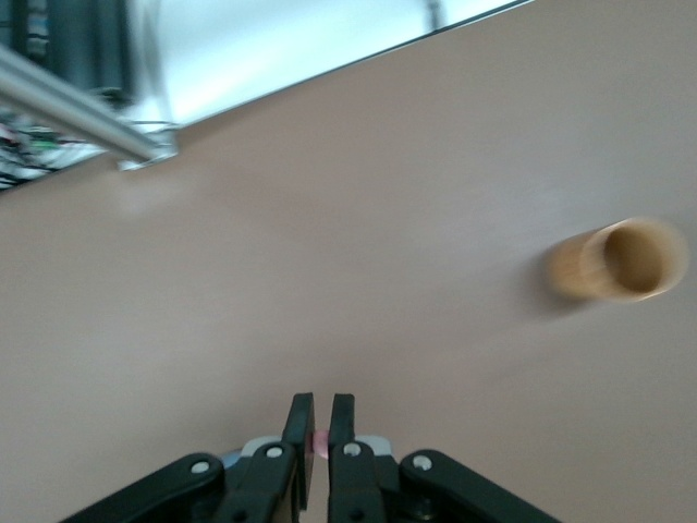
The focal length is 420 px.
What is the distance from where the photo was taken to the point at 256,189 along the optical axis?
617 millimetres

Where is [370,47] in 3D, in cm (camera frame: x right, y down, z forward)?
(2.8, -30.6, 59.4)

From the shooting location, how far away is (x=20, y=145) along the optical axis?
63.5 cm

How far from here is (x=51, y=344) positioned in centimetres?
66.2

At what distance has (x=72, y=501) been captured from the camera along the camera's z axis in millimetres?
645

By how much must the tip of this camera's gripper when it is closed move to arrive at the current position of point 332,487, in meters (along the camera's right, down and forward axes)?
(0.007, -0.010, -0.071)

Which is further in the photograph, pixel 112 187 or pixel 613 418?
pixel 112 187

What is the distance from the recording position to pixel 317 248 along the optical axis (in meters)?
0.599

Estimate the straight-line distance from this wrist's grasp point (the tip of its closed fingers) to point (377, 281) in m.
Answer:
0.423

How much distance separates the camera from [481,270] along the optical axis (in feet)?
1.840

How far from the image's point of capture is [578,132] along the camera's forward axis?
546mm

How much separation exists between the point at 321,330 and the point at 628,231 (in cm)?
39.0

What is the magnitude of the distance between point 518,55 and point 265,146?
372 millimetres

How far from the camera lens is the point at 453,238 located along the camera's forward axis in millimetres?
569

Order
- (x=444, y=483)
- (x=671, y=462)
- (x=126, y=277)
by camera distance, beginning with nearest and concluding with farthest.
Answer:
(x=444, y=483) → (x=671, y=462) → (x=126, y=277)

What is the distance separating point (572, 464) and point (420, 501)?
540 mm

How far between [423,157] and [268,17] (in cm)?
31.4

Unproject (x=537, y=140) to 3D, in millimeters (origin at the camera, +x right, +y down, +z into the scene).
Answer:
(246, -163, 554)

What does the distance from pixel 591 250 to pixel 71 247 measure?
735 millimetres

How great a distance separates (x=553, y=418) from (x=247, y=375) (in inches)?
16.42

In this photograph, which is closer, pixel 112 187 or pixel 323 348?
pixel 323 348

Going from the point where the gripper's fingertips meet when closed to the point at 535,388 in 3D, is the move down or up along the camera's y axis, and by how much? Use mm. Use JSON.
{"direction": "down", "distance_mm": 103}

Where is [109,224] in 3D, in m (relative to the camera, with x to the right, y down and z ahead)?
(-0.377, -0.060, 0.653)

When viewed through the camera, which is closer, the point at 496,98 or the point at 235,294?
the point at 496,98

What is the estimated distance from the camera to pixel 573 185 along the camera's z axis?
0.545 metres

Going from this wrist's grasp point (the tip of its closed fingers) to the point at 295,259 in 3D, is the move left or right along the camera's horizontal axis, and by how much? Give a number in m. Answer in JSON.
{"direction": "left", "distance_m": 0.069}

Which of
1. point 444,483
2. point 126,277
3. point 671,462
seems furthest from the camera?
point 126,277
